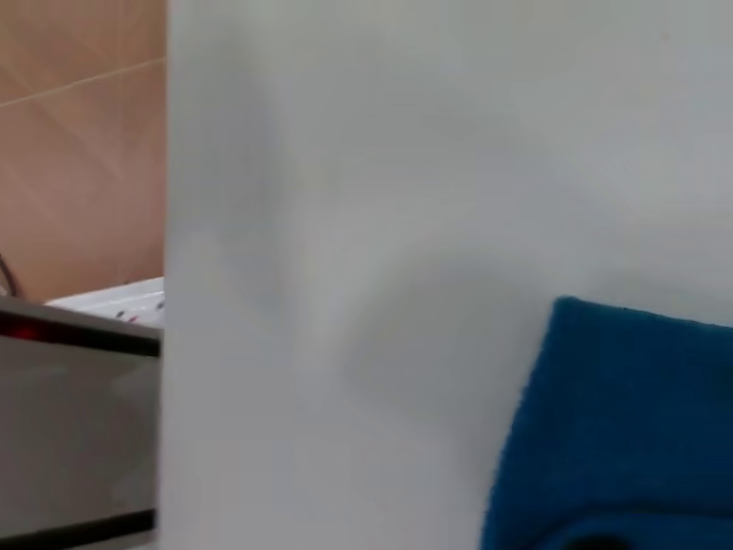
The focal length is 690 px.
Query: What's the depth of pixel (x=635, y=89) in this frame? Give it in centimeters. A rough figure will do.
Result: Roughly 20 centimeters.
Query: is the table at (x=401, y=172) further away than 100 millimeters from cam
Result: Yep
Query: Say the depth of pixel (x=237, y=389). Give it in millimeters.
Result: Maybe 219 millimeters.
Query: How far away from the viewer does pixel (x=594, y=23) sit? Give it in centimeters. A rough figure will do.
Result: I'd estimate 20 centimeters.
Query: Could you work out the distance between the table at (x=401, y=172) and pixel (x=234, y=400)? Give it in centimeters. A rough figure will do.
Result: They're about 9 centimeters apart.
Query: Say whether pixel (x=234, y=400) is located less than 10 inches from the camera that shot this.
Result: Yep
